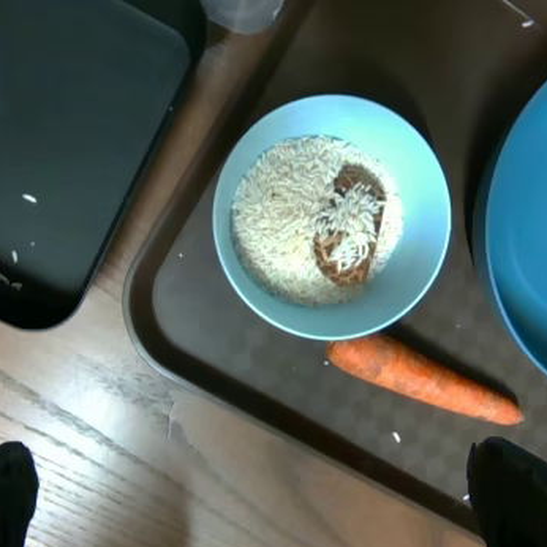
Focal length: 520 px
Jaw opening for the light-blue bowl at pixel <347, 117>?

roughly 12.0 cm

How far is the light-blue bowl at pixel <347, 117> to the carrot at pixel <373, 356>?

roughly 12.8 cm

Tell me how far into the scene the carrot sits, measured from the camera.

roughly 28.0 cm

